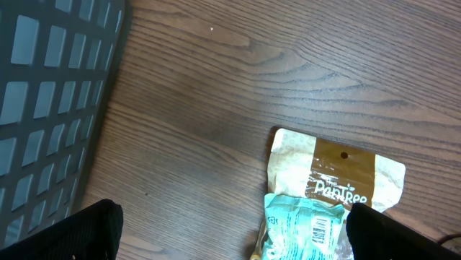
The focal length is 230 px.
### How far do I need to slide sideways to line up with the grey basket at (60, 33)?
108mm to the left

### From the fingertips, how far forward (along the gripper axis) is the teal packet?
100mm

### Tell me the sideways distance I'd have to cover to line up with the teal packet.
75mm to the right

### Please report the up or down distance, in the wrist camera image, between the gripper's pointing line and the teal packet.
115mm down

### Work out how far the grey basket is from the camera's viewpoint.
147mm

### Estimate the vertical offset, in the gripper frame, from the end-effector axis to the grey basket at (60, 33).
63mm up

